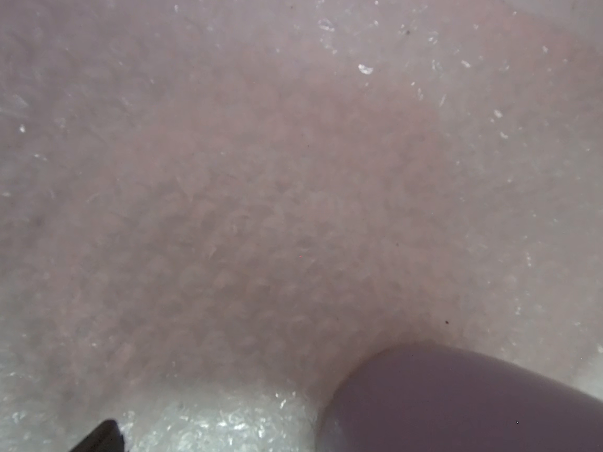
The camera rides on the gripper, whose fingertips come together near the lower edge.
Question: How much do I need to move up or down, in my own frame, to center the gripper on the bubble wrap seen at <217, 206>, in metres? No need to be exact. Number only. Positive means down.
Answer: -0.05

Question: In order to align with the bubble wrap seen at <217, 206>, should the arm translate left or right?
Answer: left

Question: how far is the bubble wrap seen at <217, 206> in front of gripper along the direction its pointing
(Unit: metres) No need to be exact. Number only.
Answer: 0.04

